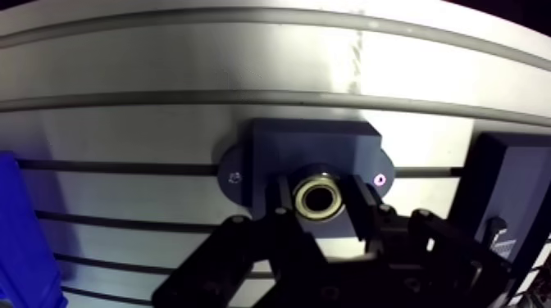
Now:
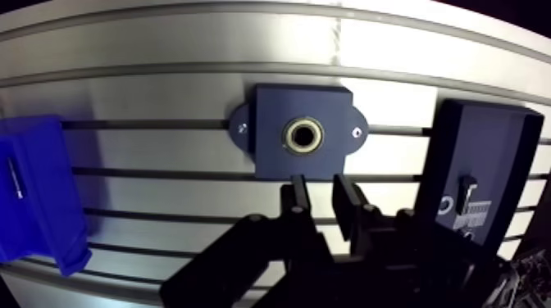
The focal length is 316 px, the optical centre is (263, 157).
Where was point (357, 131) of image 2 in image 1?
[381, 177]
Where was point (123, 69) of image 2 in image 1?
[84, 97]
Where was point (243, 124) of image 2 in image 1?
[237, 173]
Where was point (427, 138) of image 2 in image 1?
[457, 179]
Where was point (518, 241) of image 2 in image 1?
[537, 271]
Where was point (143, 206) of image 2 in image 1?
[120, 257]
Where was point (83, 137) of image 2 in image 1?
[43, 178]
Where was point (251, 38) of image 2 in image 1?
[245, 59]
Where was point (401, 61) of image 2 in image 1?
[435, 87]
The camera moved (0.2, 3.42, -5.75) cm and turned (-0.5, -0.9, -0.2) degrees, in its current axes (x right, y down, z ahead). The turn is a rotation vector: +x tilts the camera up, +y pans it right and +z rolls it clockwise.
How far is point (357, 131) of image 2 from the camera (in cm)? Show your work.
Same point in image 1: (381, 177)
Lens distortion: too large to triangulate
Estimated depth ≈ 26.2 cm
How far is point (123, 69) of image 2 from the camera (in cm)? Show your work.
Same point in image 1: (84, 97)
Lens distortion: too large to triangulate
Estimated depth ≈ 25.1 cm
